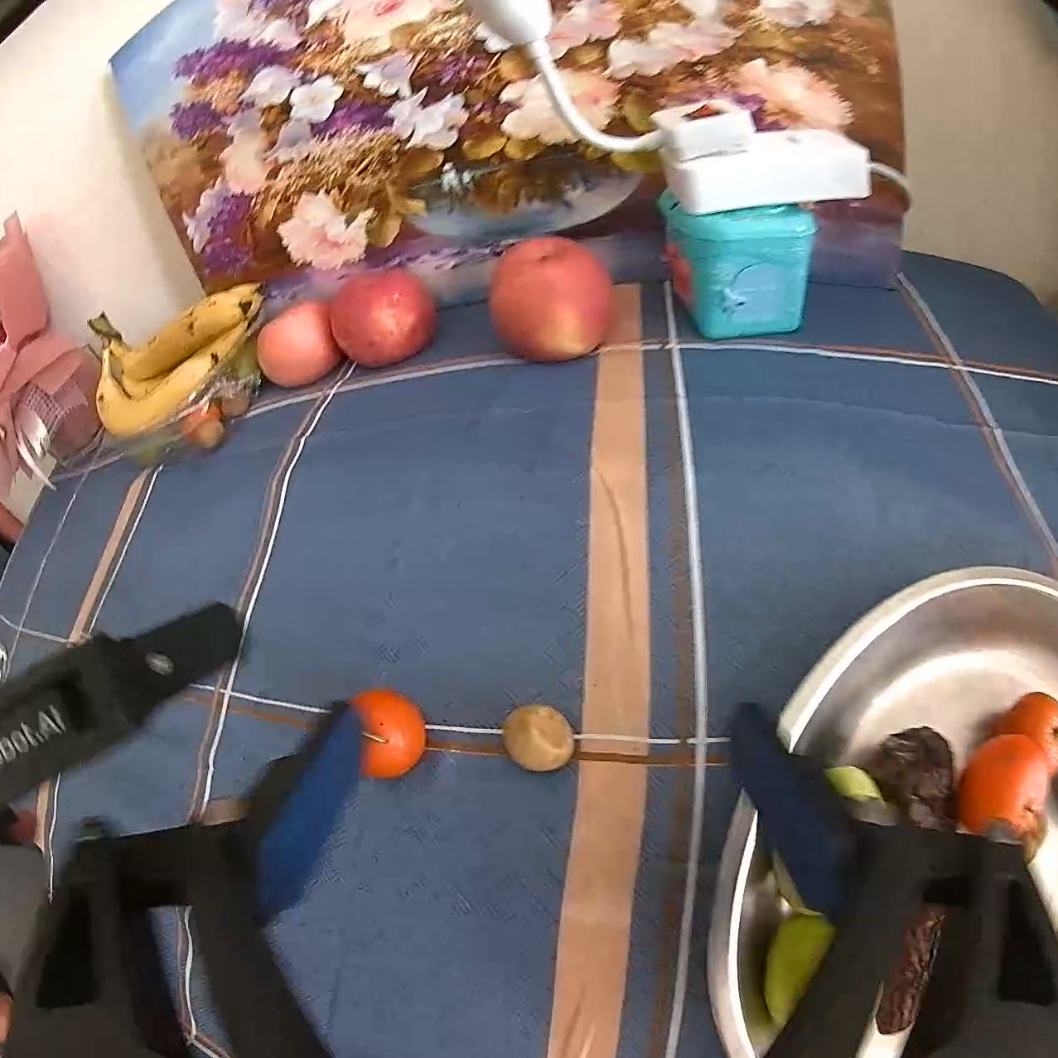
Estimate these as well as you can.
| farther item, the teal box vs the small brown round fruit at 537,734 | the teal box |
